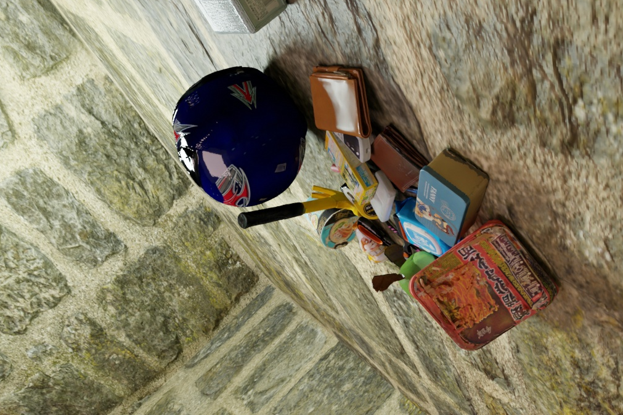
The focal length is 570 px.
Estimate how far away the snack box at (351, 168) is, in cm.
104.5
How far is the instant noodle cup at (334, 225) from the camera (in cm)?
135.3
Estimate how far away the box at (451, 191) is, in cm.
85.0
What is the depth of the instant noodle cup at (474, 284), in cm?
88.8
